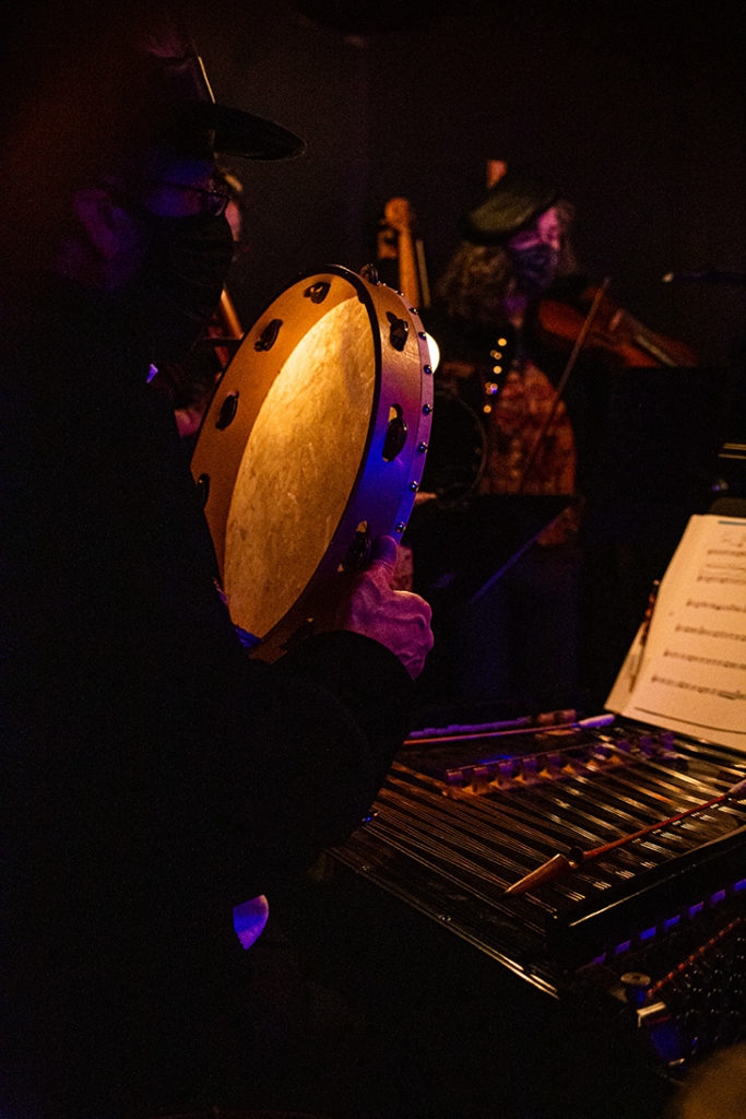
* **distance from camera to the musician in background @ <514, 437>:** 259 centimetres.
